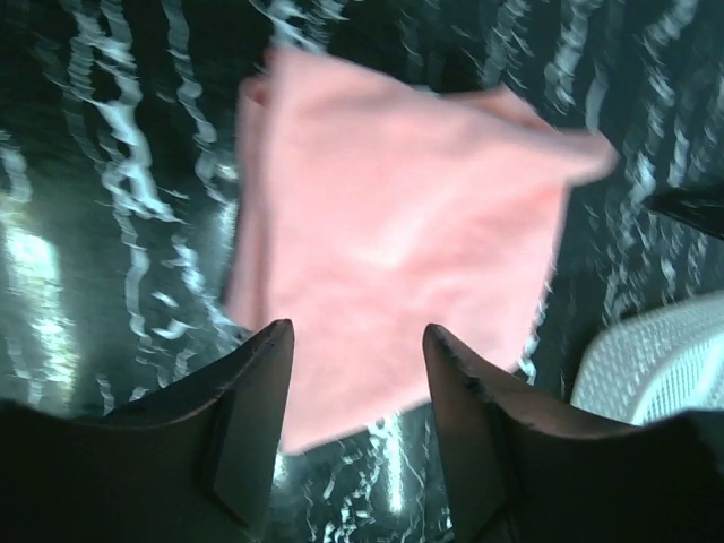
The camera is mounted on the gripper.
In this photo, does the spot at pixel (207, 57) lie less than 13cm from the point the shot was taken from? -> No.
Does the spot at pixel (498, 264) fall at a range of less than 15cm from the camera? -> No.
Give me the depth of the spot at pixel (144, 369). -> 26.6cm.
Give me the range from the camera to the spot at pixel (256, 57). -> 23.8cm.
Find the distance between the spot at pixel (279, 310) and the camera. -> 26.3cm.
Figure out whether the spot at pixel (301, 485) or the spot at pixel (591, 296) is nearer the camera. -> The spot at pixel (301, 485).
